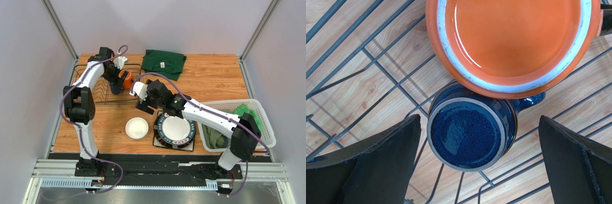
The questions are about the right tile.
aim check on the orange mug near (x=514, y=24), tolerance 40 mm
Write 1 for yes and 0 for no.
0
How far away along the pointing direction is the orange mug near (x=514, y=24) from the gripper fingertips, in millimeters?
7 mm
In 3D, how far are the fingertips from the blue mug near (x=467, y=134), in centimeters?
2.0 cm
